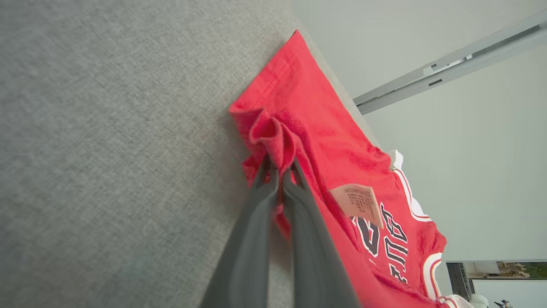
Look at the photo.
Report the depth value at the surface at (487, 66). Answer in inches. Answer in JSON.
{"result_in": 21.4}

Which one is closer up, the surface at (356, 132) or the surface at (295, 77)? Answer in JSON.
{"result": "surface at (295, 77)"}

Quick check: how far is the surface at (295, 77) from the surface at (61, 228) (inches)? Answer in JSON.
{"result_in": 7.5}

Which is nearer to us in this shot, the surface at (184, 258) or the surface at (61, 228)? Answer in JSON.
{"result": "surface at (61, 228)"}

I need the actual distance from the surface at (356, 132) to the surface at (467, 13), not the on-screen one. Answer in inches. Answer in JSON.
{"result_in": 21.2}

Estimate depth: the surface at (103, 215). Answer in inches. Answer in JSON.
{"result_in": 3.3}

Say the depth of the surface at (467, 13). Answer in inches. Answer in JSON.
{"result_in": 19.2}

